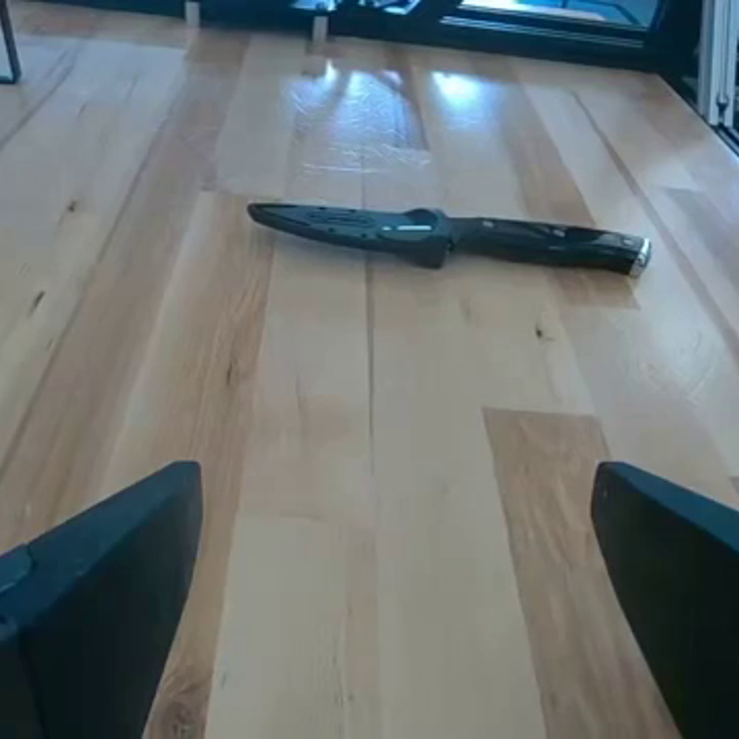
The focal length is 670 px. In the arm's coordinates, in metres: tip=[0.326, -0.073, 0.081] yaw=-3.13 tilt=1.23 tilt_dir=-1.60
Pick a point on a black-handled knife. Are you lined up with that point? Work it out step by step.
Black-handled knife: at (419, 235)
Going straight down, the gripper lands at: (353, 727)
Gap right in the image ≈ 0.030 m
Gap up in the image ≈ 0.216 m
Image right, in the arm's axes = (cos(yaw), sin(yaw)) = (cos(-3.13), sin(-3.13)) = (-1.000, -0.012)
Image up, in the arm's axes = (-sin(yaw), cos(yaw)) = (0.012, -1.000)
Move = gap right · image right + gap up · image up = 0.030 · (-1.000, -0.012) + 0.216 · (0.012, -1.000) = (-0.027, -0.216) m
Target = tip + move = (0.326, -0.073) + (-0.027, -0.216) = (0.299, -0.289) m
Length of the move = √((-0.027)² + (-0.216)²) = 0.218 m
Lined up (within 0.02 m)? 0.218 ≥ 0.02, so no
